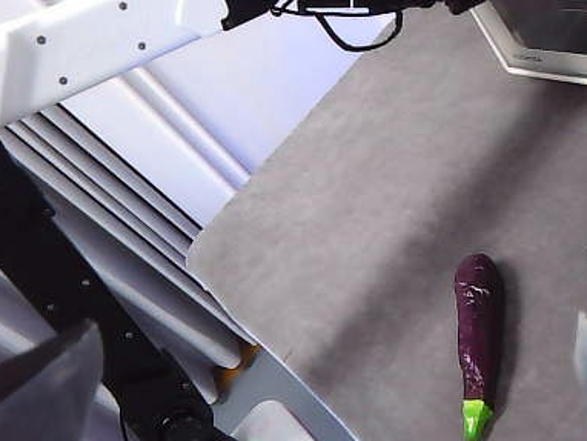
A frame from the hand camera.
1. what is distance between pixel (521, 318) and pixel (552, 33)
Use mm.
Roughly 284 millimeters in a straight line.
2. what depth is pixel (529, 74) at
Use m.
0.758 meters.
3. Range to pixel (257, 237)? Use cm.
Maybe 92.2 centimeters.
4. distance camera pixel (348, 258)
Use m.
The camera is 0.785 meters from pixel (348, 258).
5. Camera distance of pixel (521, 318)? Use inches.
23.5 inches.
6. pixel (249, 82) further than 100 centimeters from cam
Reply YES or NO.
YES.
